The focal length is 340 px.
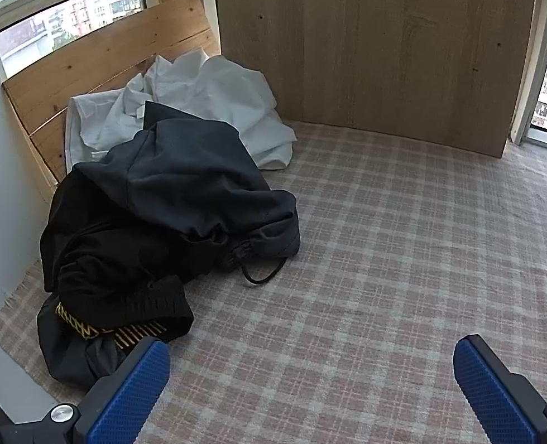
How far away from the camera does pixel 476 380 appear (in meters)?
0.076

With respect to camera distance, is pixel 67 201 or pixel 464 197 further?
pixel 464 197

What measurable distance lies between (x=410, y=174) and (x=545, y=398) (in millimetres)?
365

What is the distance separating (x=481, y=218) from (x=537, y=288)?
12.9cm

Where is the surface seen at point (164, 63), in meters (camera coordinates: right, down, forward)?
(-0.193, -0.273, 0.529)

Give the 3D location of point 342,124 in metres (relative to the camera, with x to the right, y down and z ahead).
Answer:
(0.123, -0.179, 0.597)

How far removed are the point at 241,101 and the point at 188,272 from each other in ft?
0.915

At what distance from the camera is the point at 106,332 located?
0.305 metres

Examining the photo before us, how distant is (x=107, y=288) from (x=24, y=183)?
0.837 feet

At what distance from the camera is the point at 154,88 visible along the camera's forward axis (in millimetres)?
506

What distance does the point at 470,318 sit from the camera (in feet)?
1.006

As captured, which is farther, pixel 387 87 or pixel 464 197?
pixel 387 87

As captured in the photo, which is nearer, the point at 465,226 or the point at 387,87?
the point at 465,226

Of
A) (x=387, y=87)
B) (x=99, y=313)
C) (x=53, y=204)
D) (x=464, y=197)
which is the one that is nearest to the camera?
(x=99, y=313)

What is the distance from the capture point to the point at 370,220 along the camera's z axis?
42.3cm

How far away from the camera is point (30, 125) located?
14.42 inches

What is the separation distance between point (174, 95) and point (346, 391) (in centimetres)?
47.7

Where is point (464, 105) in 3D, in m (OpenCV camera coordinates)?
(0.307, -0.197, 0.478)

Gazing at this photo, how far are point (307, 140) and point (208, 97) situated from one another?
18.5 centimetres

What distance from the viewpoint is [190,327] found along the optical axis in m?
0.334

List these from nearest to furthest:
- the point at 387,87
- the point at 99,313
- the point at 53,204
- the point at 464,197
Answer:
1. the point at 99,313
2. the point at 53,204
3. the point at 464,197
4. the point at 387,87

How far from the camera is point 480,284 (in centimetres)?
33.3

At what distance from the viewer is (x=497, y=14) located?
366mm
